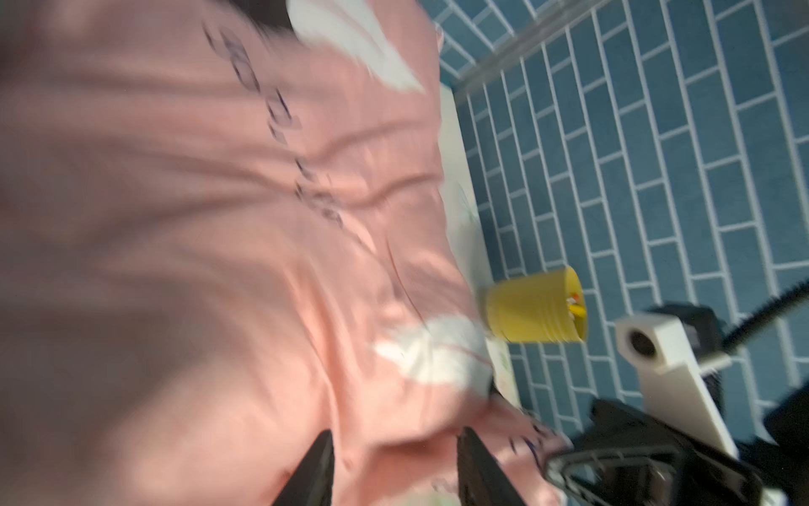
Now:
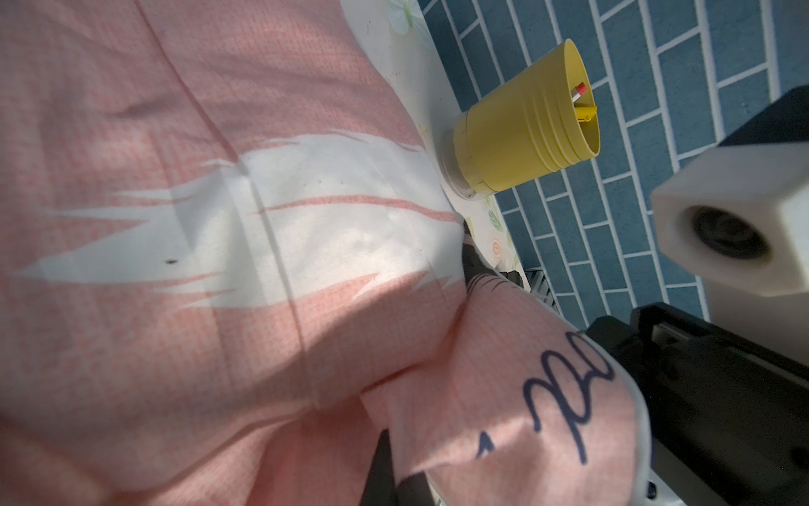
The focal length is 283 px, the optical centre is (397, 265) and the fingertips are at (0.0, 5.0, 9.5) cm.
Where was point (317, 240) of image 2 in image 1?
[443, 362]
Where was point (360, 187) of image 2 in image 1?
[458, 342]
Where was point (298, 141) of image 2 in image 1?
[439, 316]
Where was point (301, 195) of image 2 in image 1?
[441, 342]
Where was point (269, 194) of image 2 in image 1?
[432, 339]
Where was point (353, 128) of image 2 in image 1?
[456, 311]
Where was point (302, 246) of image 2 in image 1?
[439, 363]
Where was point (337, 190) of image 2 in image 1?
[451, 342]
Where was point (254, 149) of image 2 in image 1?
[427, 318]
